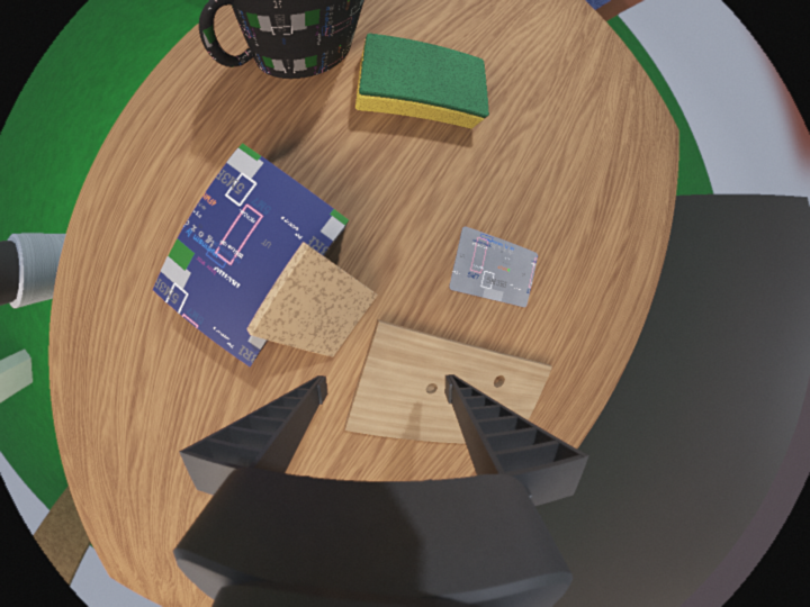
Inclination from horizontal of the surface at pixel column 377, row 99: 88 degrees
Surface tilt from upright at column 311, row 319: 48 degrees
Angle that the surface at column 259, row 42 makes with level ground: 87 degrees
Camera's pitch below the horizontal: 72 degrees
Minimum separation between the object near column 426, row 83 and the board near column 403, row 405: 16.7 centimetres
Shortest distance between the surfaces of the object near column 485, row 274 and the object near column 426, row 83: 9.1 centimetres
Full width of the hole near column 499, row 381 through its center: 1.3 centimetres
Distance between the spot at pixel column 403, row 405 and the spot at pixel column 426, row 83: 25.8 centimetres
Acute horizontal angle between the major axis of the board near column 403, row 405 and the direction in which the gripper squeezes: 20 degrees
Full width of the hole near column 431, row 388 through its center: 1.0 centimetres
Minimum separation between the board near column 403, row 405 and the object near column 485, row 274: 4.0 centimetres
